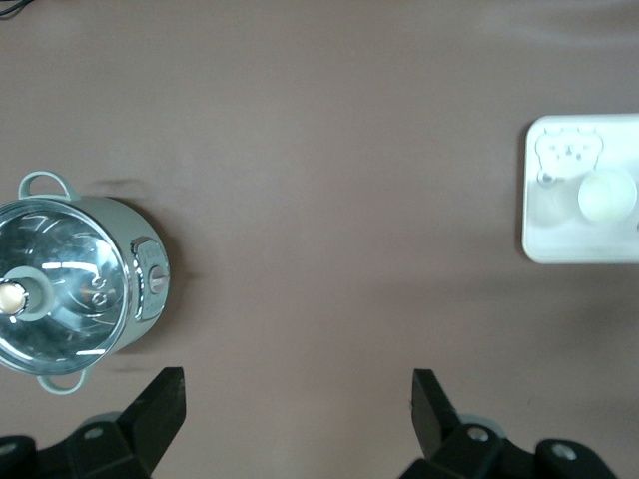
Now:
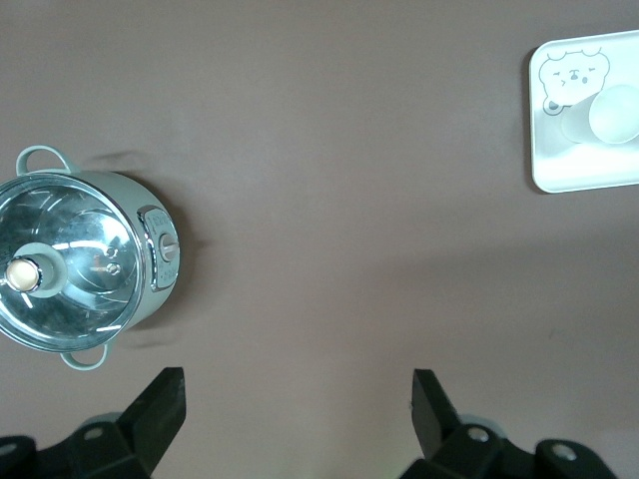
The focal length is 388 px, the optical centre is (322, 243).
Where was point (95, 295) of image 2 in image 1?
[82, 318]
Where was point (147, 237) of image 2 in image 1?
[136, 266]
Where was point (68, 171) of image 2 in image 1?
[68, 197]
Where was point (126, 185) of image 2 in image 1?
[123, 214]
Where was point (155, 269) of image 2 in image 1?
[141, 300]
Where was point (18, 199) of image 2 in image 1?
[15, 221]
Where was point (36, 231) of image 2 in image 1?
[30, 251]
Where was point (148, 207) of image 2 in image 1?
[142, 238]
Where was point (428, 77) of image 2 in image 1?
[428, 138]
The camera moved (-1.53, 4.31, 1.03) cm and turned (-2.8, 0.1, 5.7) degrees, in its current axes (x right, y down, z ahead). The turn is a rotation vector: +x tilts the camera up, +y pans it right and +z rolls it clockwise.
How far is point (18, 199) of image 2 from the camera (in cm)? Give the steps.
Same point in image 1: (15, 221)
Lens distortion: small
With the camera's turn undone = (15, 221) rotated by (2.8, -0.1, -5.7) degrees = (12, 233)
Parallax in y = 233 - 199 = 34 px
Pixels from centre = 233 - 243 = -10 px
Depth = (focal length × move down - pixels from centre × move ahead) / parallax = (388 × 4.31 - (-10) × 1.03) / 34 = (1672.28 - (-10.3)) / 34 = 1682.58 / 34 = 49.5 cm
